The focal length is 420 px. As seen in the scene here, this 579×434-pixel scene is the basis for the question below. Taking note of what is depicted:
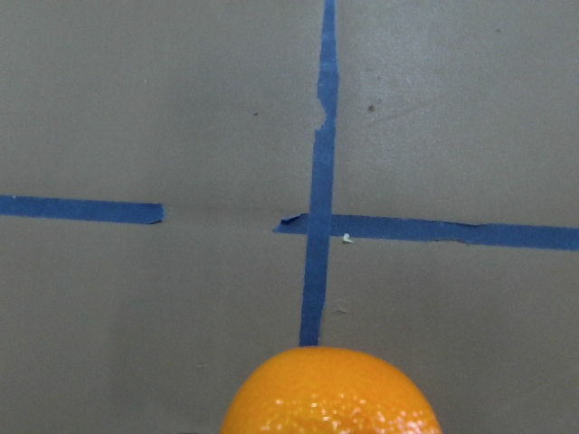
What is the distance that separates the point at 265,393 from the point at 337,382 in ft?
0.07

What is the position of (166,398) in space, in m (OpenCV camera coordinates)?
(-0.052, 0.077, 0.177)

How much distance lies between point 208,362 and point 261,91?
0.420ft

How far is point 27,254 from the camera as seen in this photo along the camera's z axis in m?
0.20

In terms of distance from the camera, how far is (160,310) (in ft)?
0.61

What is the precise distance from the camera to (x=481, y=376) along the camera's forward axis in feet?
0.56

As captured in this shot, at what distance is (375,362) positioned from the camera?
144mm

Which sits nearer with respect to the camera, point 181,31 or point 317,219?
point 317,219

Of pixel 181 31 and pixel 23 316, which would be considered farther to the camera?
pixel 181 31

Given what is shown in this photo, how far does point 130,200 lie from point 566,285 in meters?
0.20

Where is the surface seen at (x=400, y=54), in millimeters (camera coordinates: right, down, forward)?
(53, -79, 204)

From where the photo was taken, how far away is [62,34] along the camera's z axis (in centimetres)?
22.1

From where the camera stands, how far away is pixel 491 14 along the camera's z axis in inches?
8.09

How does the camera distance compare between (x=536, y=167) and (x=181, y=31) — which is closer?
(x=536, y=167)

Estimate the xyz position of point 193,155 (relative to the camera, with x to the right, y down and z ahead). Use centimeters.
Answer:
(-4.7, -2.9, 20.1)

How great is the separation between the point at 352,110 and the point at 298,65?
0.04 meters

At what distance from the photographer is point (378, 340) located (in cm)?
17.6

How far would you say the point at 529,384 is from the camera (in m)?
0.17

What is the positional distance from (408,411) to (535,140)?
136 mm

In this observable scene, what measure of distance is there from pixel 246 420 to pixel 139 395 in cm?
7.3

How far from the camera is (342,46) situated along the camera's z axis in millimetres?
207
